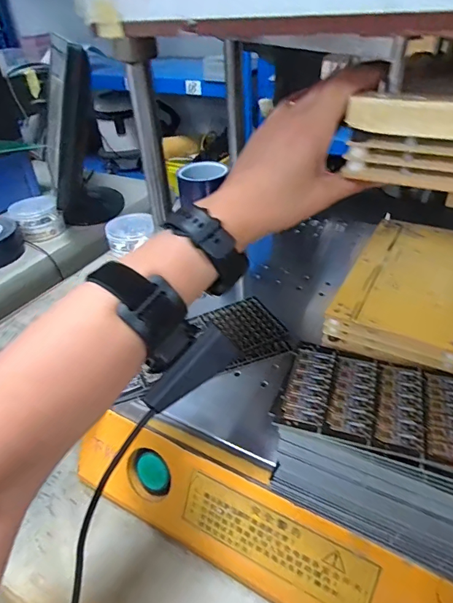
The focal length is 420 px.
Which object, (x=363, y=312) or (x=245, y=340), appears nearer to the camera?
(x=363, y=312)

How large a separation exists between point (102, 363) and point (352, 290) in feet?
0.779

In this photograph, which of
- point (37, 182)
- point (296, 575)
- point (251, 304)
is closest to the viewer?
point (296, 575)

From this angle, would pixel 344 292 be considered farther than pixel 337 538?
Yes

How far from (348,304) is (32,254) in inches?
26.75

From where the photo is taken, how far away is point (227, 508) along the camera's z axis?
1.123 feet

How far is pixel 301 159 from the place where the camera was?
271mm

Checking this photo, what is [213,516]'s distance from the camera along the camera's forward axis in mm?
348

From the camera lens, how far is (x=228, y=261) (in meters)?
0.293

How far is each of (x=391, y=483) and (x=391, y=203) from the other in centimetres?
60.7

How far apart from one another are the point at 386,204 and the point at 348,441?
60.4 cm

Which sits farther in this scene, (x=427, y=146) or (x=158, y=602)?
(x=158, y=602)

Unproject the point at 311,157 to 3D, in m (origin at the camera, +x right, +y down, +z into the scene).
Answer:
(0.055, -0.094, 0.272)

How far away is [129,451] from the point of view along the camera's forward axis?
397 mm

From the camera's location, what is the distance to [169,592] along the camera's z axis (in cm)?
34.6

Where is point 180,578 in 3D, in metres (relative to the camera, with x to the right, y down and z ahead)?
(-0.039, 0.236, 0.354)

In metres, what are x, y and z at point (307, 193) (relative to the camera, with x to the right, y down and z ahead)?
(0.055, -0.073, 0.284)

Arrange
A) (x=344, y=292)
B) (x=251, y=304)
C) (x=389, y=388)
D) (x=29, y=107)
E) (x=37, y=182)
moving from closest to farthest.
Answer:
(x=389, y=388)
(x=344, y=292)
(x=251, y=304)
(x=37, y=182)
(x=29, y=107)

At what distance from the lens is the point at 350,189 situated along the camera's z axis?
294 millimetres

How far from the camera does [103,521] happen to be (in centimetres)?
39.1

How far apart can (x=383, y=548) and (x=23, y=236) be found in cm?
83.2

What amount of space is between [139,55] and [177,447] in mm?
350

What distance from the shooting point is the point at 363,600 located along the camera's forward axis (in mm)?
297
